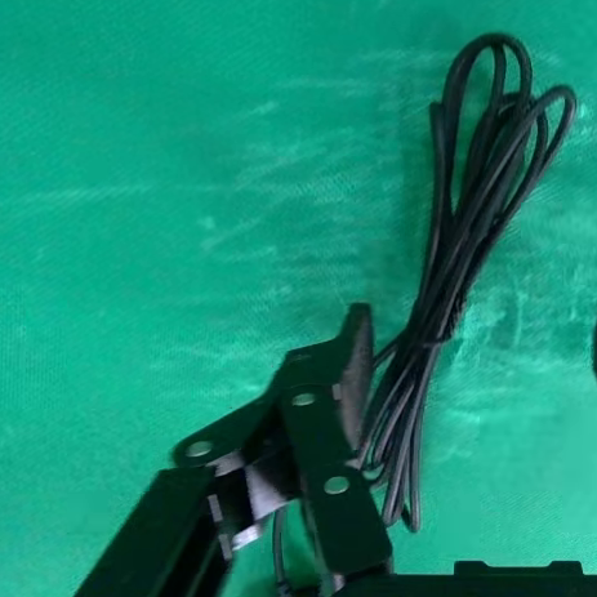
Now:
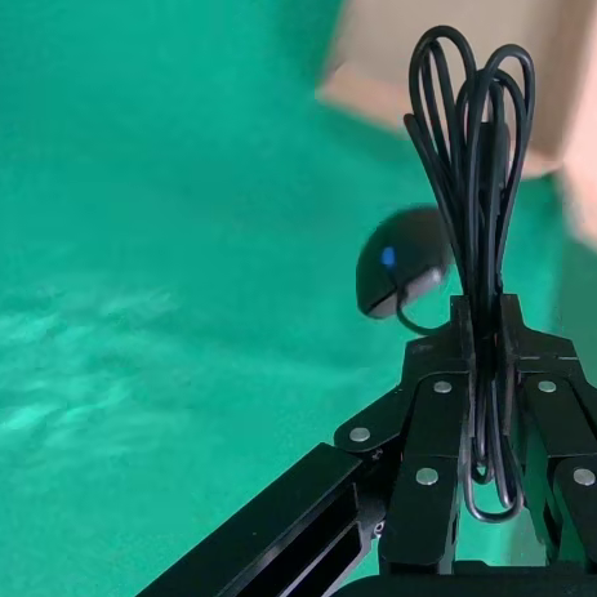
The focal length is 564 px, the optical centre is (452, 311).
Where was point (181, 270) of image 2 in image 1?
out of view
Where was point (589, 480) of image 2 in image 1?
on the gripper
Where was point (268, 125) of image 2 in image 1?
out of view
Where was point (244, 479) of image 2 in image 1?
out of view
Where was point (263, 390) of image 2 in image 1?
out of view
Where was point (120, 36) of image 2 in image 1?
out of view
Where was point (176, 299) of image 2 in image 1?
out of view
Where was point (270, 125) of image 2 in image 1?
out of view
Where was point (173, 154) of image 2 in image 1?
out of view
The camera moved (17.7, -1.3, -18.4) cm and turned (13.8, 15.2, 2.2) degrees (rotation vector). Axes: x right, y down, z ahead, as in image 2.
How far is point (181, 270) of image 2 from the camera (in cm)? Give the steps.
Same point in image 1: out of view, so can't triangulate
Depth by eye ≈ 36.2 cm
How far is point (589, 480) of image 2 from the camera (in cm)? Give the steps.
Same point in image 1: it moves with the camera, so can't triangulate
Depth by eye ≈ 8.9 cm
